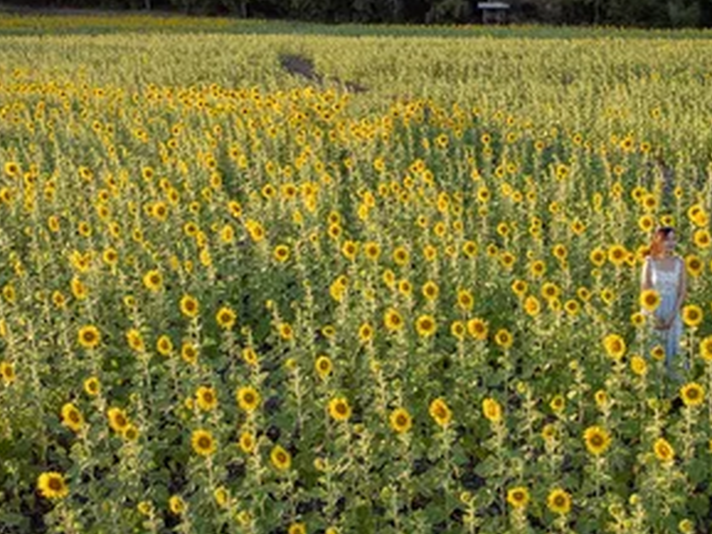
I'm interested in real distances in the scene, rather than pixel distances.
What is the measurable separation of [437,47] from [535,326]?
25.9m

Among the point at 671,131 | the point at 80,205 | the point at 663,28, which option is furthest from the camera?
the point at 663,28

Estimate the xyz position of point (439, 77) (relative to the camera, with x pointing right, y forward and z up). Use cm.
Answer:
(225, 2258, 503)

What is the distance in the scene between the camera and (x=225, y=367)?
653 cm

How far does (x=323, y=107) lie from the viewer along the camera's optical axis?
49.9 ft

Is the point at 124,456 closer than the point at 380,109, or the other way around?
the point at 124,456

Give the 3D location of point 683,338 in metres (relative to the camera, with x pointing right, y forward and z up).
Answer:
(2.29, 5.73, -0.50)

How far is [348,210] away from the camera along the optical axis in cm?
989

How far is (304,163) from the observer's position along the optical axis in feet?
33.8

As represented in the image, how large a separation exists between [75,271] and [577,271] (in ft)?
13.8

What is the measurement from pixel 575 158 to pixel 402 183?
7.31 ft

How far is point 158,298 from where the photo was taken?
6.43 m

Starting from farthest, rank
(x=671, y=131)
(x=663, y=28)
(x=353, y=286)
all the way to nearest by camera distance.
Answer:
(x=663, y=28) > (x=671, y=131) > (x=353, y=286)

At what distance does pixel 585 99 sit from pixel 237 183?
8.81 meters

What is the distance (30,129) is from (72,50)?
18.4 metres

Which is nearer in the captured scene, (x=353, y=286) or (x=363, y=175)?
(x=353, y=286)

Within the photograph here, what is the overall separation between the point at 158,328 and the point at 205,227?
2769mm

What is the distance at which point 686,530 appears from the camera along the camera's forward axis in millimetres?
3161

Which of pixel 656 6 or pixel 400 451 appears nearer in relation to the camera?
pixel 400 451

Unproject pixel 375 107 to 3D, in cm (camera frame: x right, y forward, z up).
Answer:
(40, 1615, 301)

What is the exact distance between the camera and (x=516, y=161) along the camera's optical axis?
11228 mm

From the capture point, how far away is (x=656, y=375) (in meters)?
5.12

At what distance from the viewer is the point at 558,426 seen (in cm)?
396
